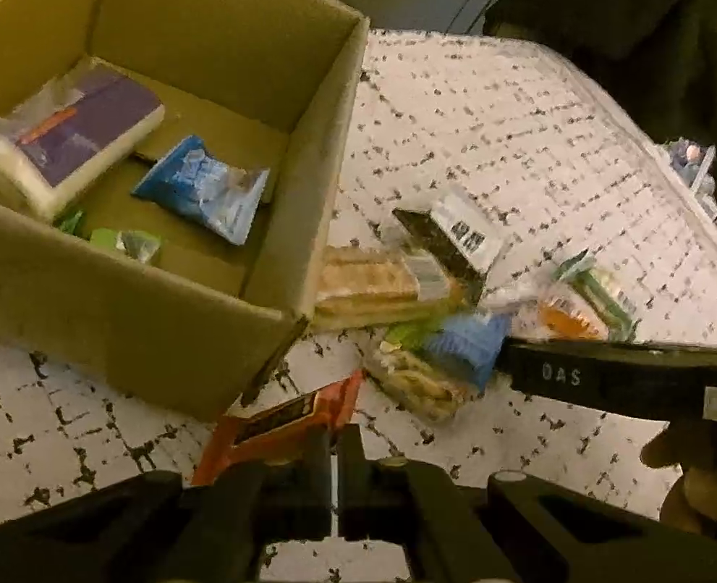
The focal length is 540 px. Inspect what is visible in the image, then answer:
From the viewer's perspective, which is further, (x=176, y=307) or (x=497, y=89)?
(x=497, y=89)

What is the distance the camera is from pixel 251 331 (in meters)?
0.144

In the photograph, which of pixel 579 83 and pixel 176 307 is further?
pixel 579 83

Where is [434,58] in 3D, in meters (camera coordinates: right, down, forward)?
(0.074, -0.223, 0.479)

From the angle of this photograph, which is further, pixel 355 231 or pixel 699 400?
pixel 355 231

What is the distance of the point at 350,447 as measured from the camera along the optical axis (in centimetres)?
11.7

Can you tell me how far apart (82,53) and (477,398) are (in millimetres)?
302

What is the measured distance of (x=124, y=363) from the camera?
174 mm

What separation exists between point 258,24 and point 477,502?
0.264 m

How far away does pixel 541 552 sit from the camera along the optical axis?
0.069m

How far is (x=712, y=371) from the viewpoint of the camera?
0.534 feet

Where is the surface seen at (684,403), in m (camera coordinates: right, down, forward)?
(0.122, 0.041, 0.171)

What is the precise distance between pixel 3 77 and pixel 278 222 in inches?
5.75

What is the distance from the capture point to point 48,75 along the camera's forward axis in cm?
23.8

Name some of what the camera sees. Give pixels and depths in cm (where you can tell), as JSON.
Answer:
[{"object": "orange bar", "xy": [284, 423]}, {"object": "blue bag", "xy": [205, 187], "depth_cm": 23.9}, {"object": "cardboard box", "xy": [82, 289], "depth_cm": 13.9}, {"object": "purple pack", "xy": [74, 144], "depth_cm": 18.8}]

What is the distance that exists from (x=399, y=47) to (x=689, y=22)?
0.445 metres

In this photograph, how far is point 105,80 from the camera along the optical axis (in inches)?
8.79

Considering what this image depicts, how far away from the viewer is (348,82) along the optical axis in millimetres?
219
